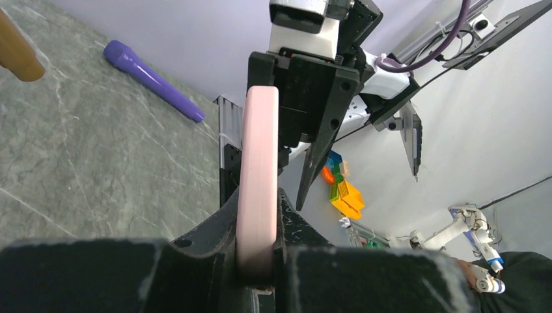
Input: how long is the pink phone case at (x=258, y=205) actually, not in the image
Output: 6.7 cm
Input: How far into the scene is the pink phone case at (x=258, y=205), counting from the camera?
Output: 8.2 cm
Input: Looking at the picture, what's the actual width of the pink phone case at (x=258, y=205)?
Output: 1.1 cm
